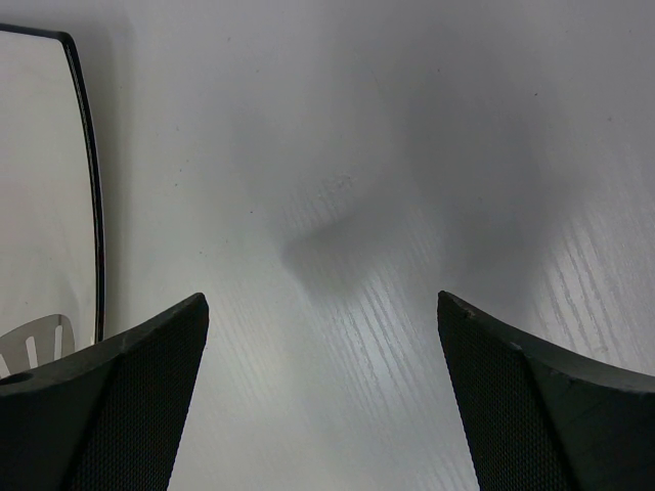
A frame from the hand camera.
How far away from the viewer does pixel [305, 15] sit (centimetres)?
15.3 centimetres.
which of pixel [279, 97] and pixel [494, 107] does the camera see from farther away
Pixel [279, 97].
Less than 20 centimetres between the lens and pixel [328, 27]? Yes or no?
Yes.
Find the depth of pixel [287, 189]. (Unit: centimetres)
17.2 centimetres.
